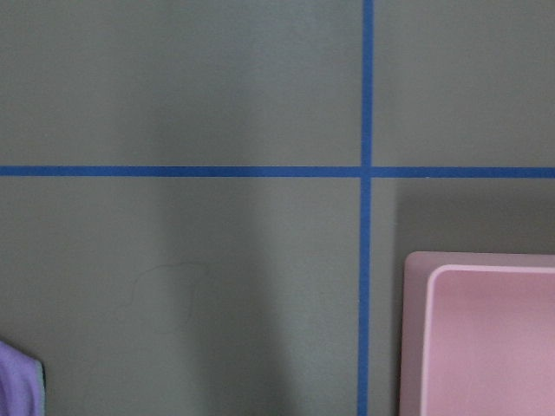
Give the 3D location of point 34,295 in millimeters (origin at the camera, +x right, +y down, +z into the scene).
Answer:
(-250, 91, 410)

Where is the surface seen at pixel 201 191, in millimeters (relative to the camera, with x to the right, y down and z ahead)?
(-75, -14, 390)

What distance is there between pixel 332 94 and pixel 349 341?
0.24 metres

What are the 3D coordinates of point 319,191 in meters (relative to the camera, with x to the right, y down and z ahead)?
(0.039, -0.014, 0.382)

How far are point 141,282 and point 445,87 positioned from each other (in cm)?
34.5

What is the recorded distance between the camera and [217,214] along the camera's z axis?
1.280 feet

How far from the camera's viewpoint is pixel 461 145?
0.37 m

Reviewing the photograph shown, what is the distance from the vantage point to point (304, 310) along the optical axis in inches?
15.40

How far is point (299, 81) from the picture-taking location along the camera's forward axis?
14.77 inches

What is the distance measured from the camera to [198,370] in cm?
40.3

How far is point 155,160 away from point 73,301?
0.550ft

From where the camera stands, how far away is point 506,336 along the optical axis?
1.239 ft

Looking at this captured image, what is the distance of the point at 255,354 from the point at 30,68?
359 millimetres

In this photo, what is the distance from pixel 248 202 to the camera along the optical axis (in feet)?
1.27

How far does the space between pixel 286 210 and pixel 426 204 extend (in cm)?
13.1

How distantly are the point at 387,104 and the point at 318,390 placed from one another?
28.4cm

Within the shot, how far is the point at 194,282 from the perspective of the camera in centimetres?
39.7

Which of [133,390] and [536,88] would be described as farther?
[133,390]

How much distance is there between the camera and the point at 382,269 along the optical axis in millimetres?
383

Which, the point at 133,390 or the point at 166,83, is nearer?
the point at 166,83
